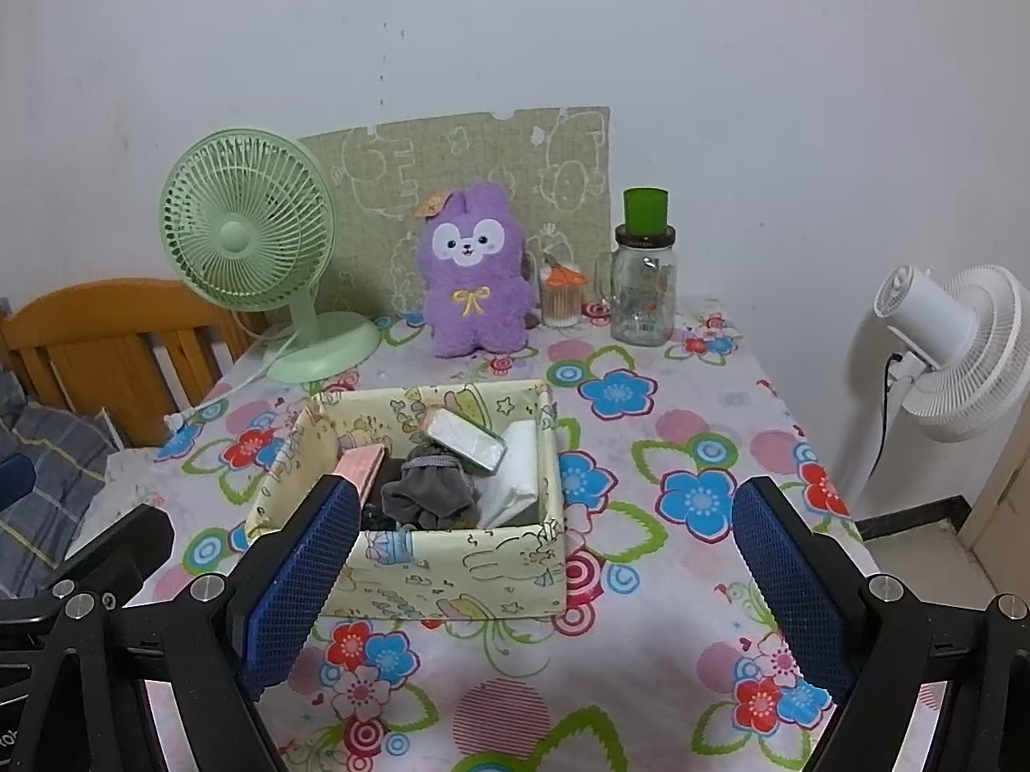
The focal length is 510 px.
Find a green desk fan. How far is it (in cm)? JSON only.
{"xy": [245, 201], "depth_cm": 44.4}
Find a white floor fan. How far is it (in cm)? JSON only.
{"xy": [970, 334], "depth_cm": 54.2}
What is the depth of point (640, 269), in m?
0.581
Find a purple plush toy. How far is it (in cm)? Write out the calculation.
Position in the image: (468, 257)
Endpoints: (422, 276), (521, 265)
Size in pixels = sqrt((521 - 422)^2 + (276 - 265)^2) = 100 px
Real size: about 12.6 cm
Distance = focal length * real size / size in pixels = 510 * 12.6 / 100 = 64.3 cm
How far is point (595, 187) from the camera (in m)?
0.670
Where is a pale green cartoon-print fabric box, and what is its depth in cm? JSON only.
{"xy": [509, 572], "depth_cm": 27.0}
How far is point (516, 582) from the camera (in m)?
0.275
